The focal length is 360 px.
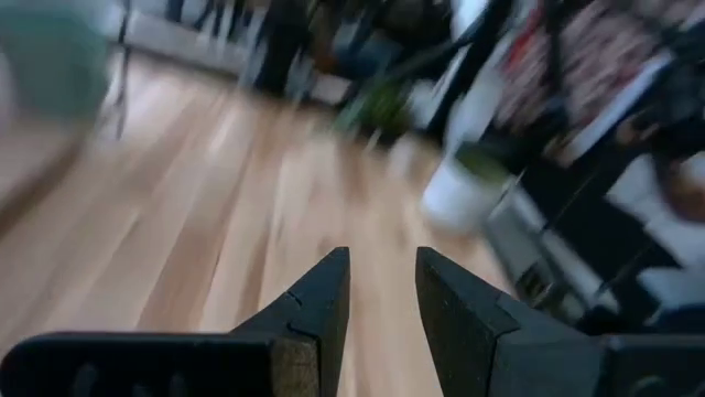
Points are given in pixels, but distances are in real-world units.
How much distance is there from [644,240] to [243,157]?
2296 mm

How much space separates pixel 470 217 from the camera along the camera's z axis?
499mm

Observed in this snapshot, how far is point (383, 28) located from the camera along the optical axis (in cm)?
48.5

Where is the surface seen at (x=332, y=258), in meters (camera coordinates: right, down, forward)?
(-0.006, 0.015, 0.096)

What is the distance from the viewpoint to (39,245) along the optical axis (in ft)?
0.968

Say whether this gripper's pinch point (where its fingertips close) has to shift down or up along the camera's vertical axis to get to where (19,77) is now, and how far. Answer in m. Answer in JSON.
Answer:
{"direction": "up", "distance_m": 0.130}

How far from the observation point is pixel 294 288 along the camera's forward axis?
7.7cm

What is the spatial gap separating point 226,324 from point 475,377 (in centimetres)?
27.1

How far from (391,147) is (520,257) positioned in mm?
309

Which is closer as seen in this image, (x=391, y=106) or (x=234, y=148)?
(x=234, y=148)

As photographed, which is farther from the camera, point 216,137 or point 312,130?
point 312,130

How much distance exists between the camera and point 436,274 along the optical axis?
86mm

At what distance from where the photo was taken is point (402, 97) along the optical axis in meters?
0.625

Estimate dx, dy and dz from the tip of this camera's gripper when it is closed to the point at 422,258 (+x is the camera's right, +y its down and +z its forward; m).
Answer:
(0.009, -0.003, -0.011)

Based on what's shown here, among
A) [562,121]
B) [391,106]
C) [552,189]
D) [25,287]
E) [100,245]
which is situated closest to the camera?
[25,287]

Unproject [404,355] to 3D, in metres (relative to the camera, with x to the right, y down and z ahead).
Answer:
(0.046, 0.143, 0.330)

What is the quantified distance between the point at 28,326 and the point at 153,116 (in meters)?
0.345

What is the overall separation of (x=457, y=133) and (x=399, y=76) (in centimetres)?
18.5

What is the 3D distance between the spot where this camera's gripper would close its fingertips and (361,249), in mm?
324

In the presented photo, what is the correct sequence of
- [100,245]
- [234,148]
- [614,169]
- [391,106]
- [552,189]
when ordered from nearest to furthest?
[100,245] → [234,148] → [391,106] → [614,169] → [552,189]

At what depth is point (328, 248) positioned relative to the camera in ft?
1.356

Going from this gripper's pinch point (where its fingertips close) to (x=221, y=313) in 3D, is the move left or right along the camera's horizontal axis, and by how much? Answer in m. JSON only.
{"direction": "left", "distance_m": 0.123}

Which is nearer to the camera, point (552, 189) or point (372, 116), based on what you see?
point (372, 116)

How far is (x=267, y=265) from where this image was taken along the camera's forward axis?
0.362 meters

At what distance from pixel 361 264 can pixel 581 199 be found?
8.034 feet

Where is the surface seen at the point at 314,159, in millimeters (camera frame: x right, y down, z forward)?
(-64, -67, 568)

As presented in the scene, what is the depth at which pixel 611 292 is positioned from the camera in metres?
2.101
